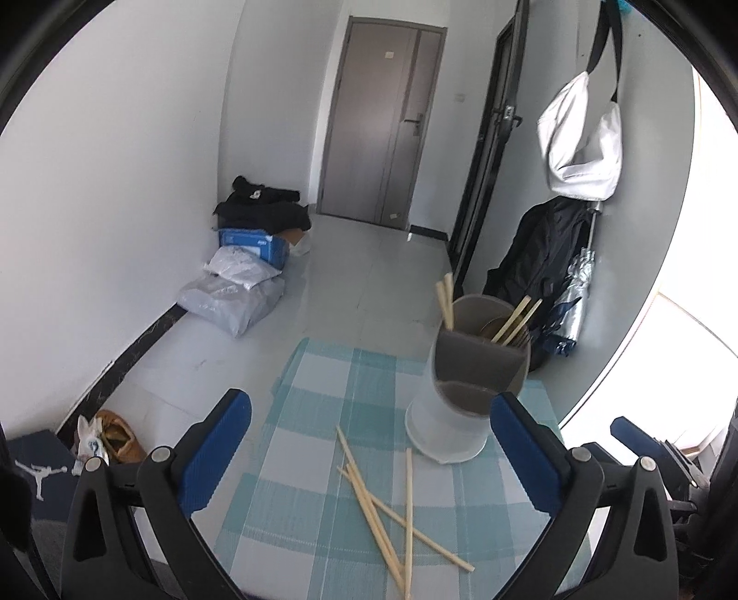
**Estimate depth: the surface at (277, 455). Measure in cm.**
28 cm.

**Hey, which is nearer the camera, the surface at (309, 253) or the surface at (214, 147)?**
The surface at (214, 147).

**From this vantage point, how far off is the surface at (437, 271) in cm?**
185 cm.

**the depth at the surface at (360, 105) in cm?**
191 cm.

